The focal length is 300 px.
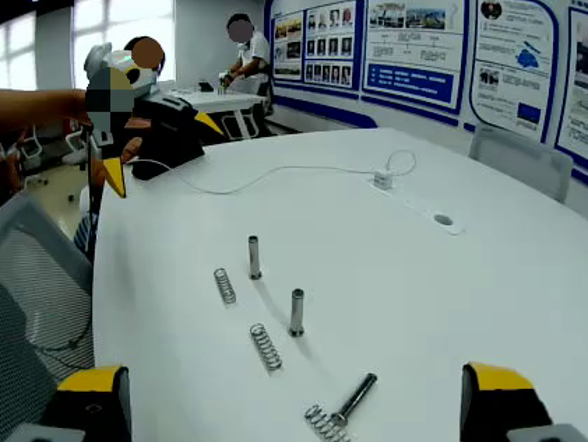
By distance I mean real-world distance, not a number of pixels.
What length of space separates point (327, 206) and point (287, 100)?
4095mm

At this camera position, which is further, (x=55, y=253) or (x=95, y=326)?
(x=55, y=253)

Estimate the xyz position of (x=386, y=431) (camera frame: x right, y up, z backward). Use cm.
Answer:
(7.8, -17.7, -19.3)

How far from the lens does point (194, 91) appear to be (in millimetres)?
3173

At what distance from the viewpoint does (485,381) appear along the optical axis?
0.256 ft

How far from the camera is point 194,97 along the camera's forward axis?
2555 millimetres

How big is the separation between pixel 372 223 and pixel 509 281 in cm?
25.7

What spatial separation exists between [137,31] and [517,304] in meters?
4.980

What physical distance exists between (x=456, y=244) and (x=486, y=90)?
1977 mm

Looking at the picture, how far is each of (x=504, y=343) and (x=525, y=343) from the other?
1.40 inches

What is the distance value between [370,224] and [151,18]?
4766mm

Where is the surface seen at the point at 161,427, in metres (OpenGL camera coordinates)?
(-0.114, -0.174, -0.187)

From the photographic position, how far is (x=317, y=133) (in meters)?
1.094

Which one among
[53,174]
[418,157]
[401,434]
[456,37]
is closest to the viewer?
[401,434]

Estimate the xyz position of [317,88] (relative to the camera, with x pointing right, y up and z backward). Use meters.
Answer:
(0.300, 1.697, -3.513)

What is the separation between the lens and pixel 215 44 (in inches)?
157.37

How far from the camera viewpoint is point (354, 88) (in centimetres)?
296.1

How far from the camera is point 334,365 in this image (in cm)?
25.8

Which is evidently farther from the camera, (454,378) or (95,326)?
(95,326)

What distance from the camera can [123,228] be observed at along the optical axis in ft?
1.534

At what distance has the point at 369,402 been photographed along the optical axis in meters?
0.221

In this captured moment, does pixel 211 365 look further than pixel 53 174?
No

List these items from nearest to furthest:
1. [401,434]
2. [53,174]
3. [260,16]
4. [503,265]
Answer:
[401,434]
[503,265]
[53,174]
[260,16]
